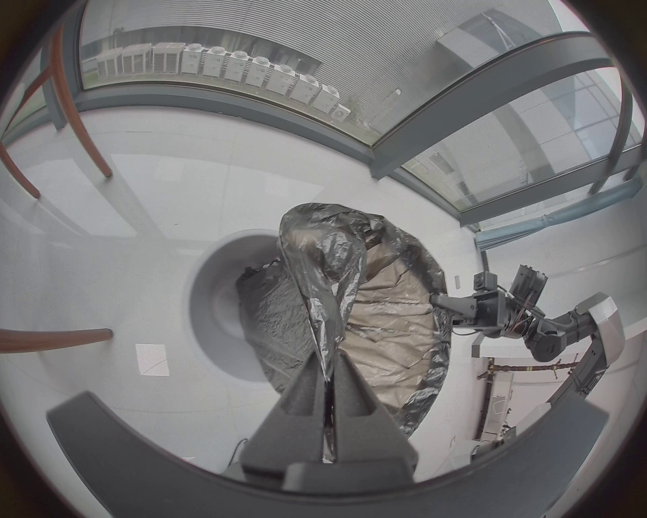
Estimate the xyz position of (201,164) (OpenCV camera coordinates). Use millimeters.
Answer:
(-342, -262, 388)

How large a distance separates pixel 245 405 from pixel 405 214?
3.485 ft

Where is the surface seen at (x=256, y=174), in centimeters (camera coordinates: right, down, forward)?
(-20.4, -25.5, 47.8)

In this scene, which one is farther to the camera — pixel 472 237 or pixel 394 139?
pixel 472 237

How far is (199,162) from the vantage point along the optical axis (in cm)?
38.4

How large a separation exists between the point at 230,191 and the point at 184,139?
0.24 metres

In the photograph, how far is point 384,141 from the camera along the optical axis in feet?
2.23

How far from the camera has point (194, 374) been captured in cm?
30.4

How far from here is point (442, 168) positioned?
35.55 inches

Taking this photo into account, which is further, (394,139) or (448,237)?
(448,237)

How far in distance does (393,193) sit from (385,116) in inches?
15.96

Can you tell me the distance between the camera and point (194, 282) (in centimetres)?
18.2

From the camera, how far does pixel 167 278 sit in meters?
0.32

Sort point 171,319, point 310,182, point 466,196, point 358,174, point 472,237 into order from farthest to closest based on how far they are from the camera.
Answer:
point 472,237
point 466,196
point 358,174
point 310,182
point 171,319

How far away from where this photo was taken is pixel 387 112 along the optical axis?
552 mm

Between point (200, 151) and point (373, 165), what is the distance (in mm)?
712

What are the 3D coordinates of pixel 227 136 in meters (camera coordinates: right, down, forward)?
(-0.305, -0.384, 0.436)

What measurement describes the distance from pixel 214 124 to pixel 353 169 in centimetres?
57.9

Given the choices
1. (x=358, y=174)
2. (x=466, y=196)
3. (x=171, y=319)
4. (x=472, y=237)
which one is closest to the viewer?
(x=171, y=319)

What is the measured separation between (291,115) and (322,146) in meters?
0.18

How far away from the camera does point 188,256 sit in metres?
0.35

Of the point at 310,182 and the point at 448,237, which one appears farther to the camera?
the point at 448,237

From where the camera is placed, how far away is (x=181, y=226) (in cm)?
34.9
